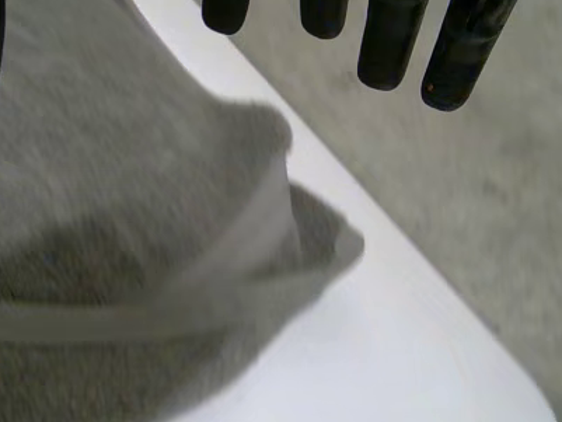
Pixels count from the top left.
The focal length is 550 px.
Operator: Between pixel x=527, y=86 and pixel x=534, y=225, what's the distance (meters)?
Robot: 0.150 meters.
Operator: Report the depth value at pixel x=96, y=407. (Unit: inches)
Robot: 7.9 inches.
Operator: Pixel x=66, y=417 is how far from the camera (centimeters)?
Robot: 19.1 centimeters.
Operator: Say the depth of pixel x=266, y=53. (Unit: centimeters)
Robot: 69.3 centimeters.
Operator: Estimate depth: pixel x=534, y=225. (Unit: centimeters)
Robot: 64.0 centimeters.
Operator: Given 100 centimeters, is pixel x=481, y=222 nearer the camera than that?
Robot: Yes.
